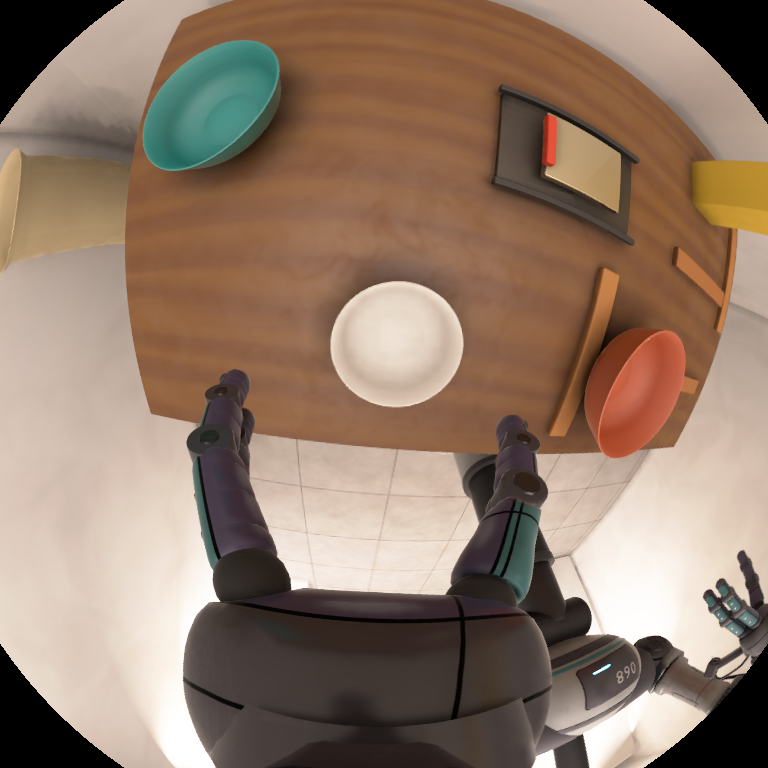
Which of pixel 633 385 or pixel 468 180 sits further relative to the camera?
pixel 633 385

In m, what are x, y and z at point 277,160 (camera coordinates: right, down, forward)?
(-0.098, -0.206, 0.187)

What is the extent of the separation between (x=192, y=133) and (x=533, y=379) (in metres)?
0.461

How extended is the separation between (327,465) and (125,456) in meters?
0.979

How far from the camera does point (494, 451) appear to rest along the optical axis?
0.337 meters

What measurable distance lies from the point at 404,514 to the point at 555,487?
103.6 centimetres

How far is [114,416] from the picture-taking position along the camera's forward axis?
0.672 m

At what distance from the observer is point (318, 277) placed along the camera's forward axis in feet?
0.791

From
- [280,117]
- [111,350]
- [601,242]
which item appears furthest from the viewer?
[111,350]

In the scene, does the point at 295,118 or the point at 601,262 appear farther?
the point at 601,262

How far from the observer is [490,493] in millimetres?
541

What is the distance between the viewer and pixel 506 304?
25.3cm

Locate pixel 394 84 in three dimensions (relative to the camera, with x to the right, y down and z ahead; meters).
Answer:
(0.010, -0.279, 0.152)

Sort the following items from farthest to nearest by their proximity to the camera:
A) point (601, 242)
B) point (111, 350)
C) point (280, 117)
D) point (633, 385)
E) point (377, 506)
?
1. point (377, 506)
2. point (111, 350)
3. point (633, 385)
4. point (601, 242)
5. point (280, 117)

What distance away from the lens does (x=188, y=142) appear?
0.152 metres

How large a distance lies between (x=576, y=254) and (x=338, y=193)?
0.814ft

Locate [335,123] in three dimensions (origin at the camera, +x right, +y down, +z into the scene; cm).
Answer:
(-4.4, -23.6, 17.3)

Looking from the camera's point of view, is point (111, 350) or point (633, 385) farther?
point (111, 350)

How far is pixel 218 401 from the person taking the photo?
66 millimetres

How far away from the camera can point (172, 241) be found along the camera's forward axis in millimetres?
211

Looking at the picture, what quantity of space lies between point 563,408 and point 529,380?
6.5 cm

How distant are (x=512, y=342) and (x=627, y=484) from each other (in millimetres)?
2565

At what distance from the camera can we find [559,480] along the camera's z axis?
1521mm
